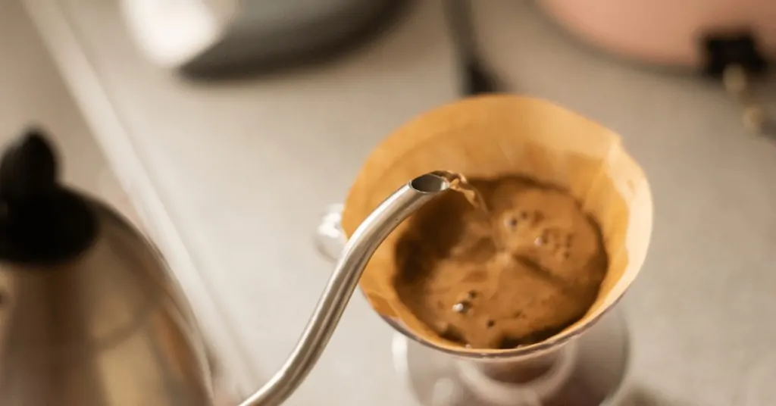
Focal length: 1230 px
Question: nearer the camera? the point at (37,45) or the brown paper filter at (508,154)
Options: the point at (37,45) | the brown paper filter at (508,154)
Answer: the brown paper filter at (508,154)

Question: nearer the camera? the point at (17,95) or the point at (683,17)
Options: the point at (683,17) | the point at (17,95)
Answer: the point at (683,17)

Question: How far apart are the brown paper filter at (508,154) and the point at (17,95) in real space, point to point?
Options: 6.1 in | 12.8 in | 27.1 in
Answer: 12.8 in

